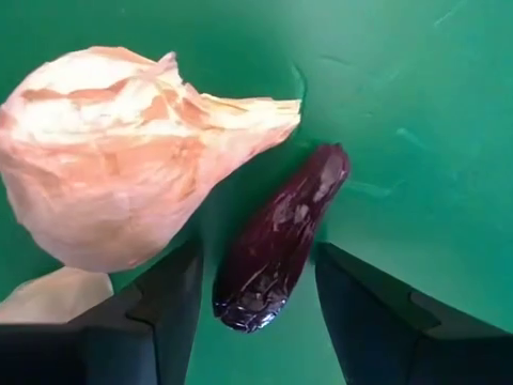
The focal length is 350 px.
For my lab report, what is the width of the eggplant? Approximately 17 mm
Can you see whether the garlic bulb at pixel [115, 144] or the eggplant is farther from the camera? The eggplant
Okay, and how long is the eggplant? Approximately 54 mm
